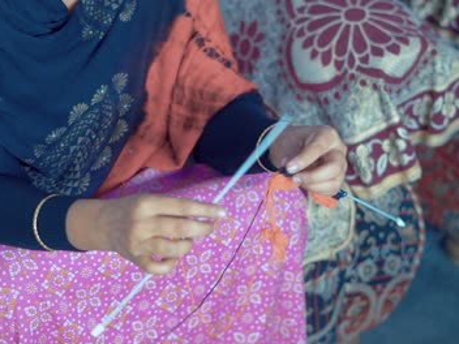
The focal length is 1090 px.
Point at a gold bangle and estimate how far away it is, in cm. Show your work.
Position in the image: (37, 219)
Edges: (39, 244), (43, 198)
Size in pixels = sqrt((43 - 39)**2 + (244 - 198)**2) = 46 px
True size ~ 5.3 cm
Depth = focal length * true size / size in pixels = 1090 * 5.3 / 46 = 125.6 cm
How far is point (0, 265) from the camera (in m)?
1.330
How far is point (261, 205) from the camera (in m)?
1.410
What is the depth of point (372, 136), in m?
1.635
